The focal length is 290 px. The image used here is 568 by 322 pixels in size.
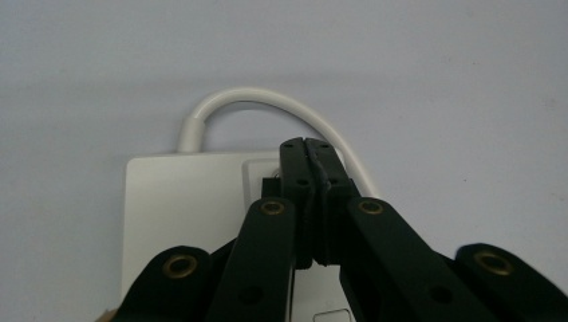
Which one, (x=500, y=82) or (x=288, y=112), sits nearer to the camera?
(x=288, y=112)

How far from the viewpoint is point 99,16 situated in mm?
146

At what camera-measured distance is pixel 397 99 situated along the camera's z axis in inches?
6.56

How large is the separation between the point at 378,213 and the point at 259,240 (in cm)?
3.1

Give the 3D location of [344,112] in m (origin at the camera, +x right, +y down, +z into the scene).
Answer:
(0.034, -0.026, 0.157)

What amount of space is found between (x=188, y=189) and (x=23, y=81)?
0.320ft

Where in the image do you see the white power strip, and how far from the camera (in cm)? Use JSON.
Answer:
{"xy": [188, 216], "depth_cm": 10.3}

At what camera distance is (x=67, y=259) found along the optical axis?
0.370 feet

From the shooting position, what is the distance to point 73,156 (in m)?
0.124

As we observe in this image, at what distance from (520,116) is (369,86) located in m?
0.103

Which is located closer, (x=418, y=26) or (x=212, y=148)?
(x=212, y=148)

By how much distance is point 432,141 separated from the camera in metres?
0.162

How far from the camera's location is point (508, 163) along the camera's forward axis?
16.9 centimetres

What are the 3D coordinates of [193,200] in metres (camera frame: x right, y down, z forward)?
(-0.032, 0.014, 0.105)

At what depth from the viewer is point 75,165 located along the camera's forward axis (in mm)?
123

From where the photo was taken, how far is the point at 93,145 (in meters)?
0.127

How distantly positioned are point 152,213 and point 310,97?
0.097 m

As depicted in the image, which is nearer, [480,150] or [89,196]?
[89,196]
